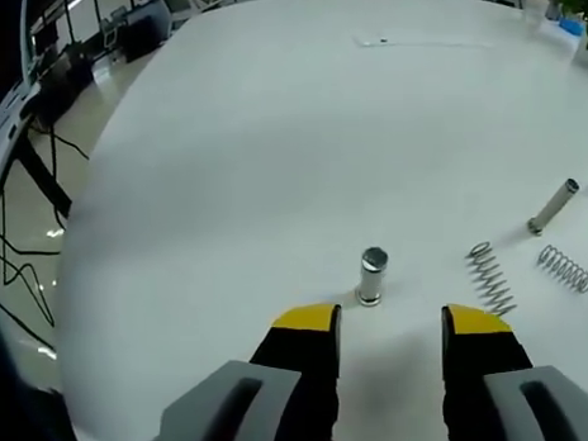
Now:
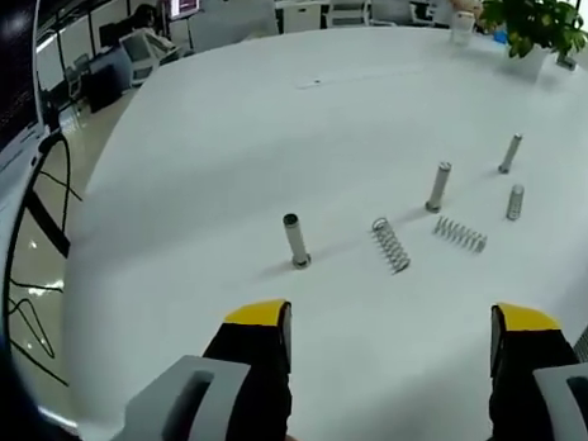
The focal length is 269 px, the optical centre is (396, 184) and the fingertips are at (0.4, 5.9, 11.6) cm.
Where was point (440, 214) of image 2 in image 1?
[542, 239]
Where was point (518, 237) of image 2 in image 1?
out of view
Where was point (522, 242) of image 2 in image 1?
out of view
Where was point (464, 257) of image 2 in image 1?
[569, 299]
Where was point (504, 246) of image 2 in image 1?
out of view
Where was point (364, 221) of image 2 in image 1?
[455, 242]
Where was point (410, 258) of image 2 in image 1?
[511, 299]
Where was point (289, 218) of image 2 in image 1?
[374, 252]
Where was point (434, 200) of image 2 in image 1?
[540, 222]
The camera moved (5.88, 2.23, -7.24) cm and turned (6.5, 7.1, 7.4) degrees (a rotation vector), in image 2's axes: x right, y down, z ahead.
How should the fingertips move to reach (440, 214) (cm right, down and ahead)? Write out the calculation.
Same point in image 1: (542, 239)
Lens distortion: too large to triangulate
Depth ≈ 28.0 cm
Right of the camera = (x - centre x) · depth / focal length = (440 - 396) · 28.0 / 269 = 4.6 cm
Down from the camera = (y - centre y) · depth / focal length = (214 - 184) · 28.0 / 269 = 3.1 cm
From the fingertips = (right, down, depth) - fingertips = (4.6, 3.1, 28.0) - (0.4, 5.9, 11.6) = (4.2, -2.8, 16.4) cm
Between the fingers? no
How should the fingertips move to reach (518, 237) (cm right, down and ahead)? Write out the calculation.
Same point in image 1: out of view, so can't triangulate
Depth ≈ 26.7 cm
Right of the camera ≈ 13.3 cm
Down from the camera ≈ 5.8 cm
From the fingertips = (right, down, depth) - fingertips = (13.3, 5.8, 26.7) - (0.4, 5.9, 11.6) = (12.9, -0.1, 15.1) cm
Between the fingers? no
